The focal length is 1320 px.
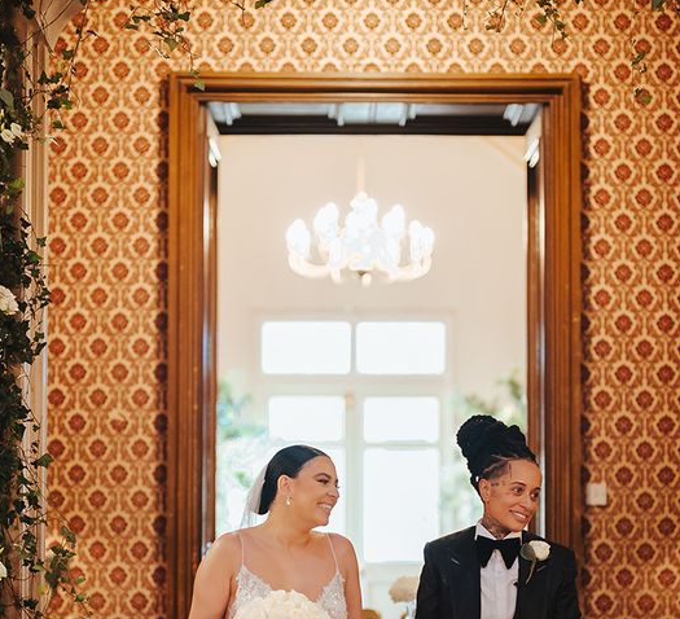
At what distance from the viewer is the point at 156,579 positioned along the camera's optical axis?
22.3 ft

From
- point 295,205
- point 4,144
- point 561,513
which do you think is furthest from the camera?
point 295,205

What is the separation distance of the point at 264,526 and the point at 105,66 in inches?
137

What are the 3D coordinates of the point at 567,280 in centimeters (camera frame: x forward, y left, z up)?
(669, -116, 15)

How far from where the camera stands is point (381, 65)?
6823 millimetres

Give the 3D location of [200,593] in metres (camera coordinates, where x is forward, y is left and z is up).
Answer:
(4.01, 0.42, -0.86)

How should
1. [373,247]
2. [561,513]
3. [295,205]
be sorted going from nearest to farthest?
[561,513] < [373,247] < [295,205]

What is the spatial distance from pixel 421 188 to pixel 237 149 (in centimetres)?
146

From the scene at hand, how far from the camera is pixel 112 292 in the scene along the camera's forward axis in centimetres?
686

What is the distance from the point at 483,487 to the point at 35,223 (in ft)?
5.26

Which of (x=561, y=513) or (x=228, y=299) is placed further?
(x=228, y=299)

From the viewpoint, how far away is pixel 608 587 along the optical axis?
6765 mm

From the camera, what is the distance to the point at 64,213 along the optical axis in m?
6.86

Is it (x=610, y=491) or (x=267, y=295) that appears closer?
(x=610, y=491)

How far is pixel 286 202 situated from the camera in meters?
10.1

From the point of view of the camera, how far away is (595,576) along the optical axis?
675cm

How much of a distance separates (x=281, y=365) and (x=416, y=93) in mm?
3822

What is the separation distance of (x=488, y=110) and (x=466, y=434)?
12.1 feet

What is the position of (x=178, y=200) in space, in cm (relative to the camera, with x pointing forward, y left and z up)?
(672, 83, 56)

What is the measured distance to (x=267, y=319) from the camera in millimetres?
10128

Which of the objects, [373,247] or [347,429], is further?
[347,429]

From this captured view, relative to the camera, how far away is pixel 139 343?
22.5 ft

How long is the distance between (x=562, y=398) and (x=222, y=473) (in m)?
3.59
